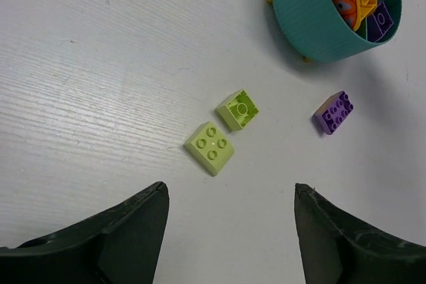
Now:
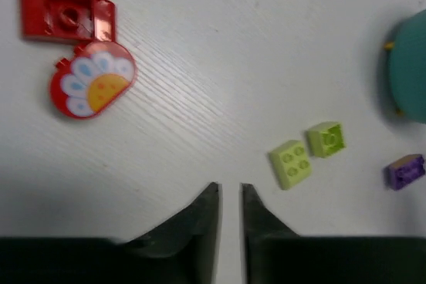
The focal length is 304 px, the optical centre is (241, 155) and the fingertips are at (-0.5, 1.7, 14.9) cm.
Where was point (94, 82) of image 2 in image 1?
out of view
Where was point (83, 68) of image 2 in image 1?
out of view
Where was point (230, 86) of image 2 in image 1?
[112, 93]
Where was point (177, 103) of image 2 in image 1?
[57, 130]
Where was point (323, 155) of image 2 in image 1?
[240, 127]
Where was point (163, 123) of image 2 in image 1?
[50, 157]
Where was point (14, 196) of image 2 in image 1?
out of view
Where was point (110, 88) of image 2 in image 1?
out of view
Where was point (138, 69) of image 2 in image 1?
out of view
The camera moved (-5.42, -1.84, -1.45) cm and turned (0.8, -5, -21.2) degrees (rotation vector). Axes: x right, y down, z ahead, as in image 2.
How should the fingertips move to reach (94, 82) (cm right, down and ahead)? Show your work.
Match in image 1: out of view, so can't triangulate
Estimated depth ~ 21.2 cm
Right of the camera ~ -10.4 cm
Down from the camera ~ -5.2 cm
Offset = (right, down, depth) - fingertips = (-10.4, -5.2, 21.2) - (-0.5, 1.7, 14.9) = (-9.9, -6.9, 6.3) cm
Between the fingers? no
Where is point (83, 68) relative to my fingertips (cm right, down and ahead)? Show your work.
Match in image 1: out of view, so can't triangulate
Estimated depth ~ 20.8 cm
Right of the camera ~ -10.9 cm
Down from the camera ~ -6.1 cm
Offset = (right, down, depth) - fingertips = (-10.9, -6.1, 20.8) - (-0.5, 1.7, 14.9) = (-10.4, -7.8, 5.9) cm
Between the fingers? no
